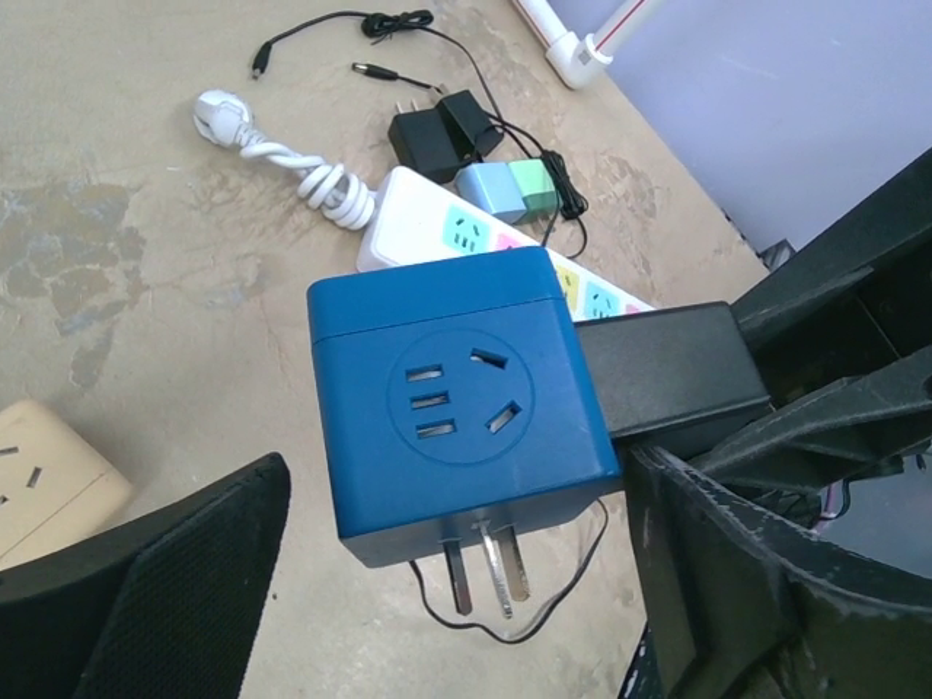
Prompt: Which way, left or right in the image, would the beige cube socket be shoved if the blue cube socket adapter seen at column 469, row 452 were pushed straight into it?
A: right
B: left
Response: B

Prompt: If the beige cube socket slid steadily leftward across the picture while the black plug block seen at column 474, row 134 stayed put, would their side-to-side gap shrink at first?
A: yes
B: no
Response: B

Prompt: Ranked by vertical place in the image, with rank 1 nearest the top edge, which of the black plug block seen at column 474, row 134 or the beige cube socket has the lower-numbered rank?
A: the beige cube socket
B: the black plug block
Response: B

Prompt: If the lens is focused on the blue cube socket adapter, should I tell the photographer to turn the focus nearer or farther to sharpen the beige cube socket?
A: farther
B: nearer
Response: A

